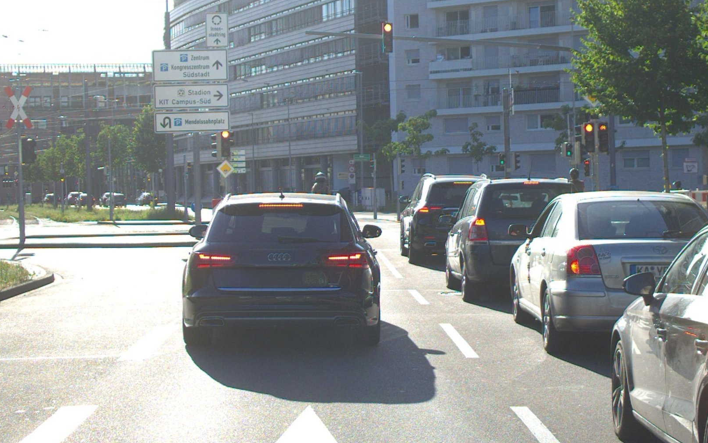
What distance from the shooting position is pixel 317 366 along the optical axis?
12444mm

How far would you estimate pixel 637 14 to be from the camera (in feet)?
102

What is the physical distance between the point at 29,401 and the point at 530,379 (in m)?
3.84

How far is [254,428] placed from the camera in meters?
9.36

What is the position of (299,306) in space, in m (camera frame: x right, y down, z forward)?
(-0.47, 0.71, 12.78)

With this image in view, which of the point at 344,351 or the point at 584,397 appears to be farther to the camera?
the point at 344,351

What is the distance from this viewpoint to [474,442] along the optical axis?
353 inches

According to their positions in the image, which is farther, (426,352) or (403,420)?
(426,352)

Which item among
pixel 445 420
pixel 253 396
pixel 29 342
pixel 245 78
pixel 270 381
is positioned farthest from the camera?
pixel 245 78

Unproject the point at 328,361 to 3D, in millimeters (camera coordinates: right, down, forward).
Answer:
(-216, 1188, 12845)

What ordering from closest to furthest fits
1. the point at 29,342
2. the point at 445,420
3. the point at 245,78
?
the point at 445,420 < the point at 29,342 < the point at 245,78

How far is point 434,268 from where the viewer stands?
87.4ft

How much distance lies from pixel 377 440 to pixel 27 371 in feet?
14.9

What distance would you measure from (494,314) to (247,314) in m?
4.72

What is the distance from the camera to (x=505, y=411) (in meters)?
10.1

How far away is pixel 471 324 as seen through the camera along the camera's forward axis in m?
15.8

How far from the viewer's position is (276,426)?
9.32m

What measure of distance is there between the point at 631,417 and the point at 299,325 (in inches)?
177

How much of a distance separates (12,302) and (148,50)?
65.3 feet

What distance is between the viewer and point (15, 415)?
9899 millimetres

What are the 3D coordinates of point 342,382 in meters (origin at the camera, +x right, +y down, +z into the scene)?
(-0.09, 1.21, 11.49)

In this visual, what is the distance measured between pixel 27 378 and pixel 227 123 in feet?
92.2
